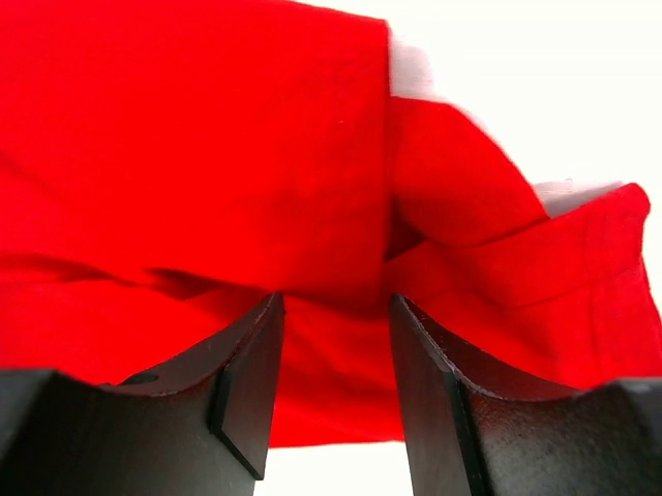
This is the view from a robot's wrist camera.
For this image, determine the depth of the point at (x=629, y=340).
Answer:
Roughly 0.154m
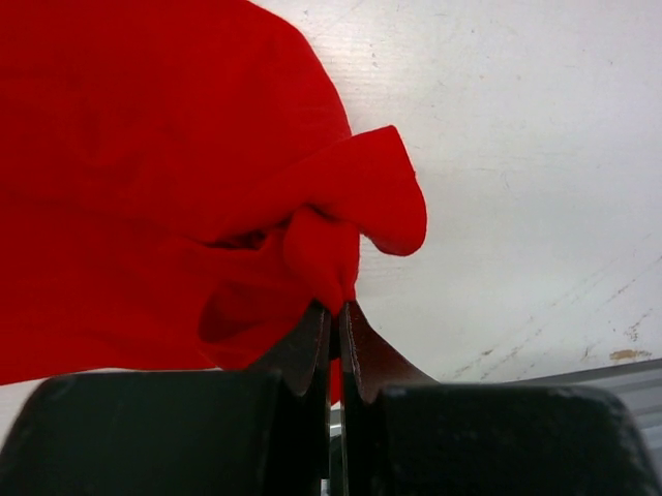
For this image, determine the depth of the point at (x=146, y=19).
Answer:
Roughly 0.201m
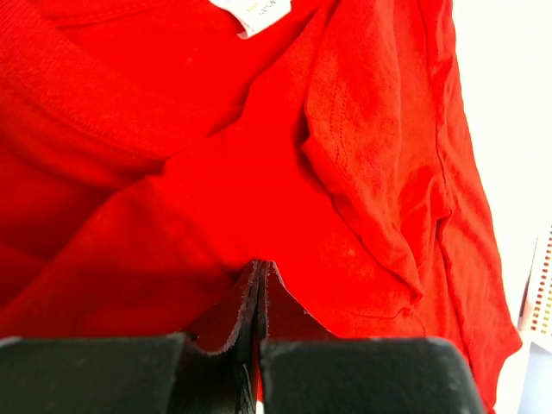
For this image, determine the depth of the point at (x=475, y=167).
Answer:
Roughly 0.299m
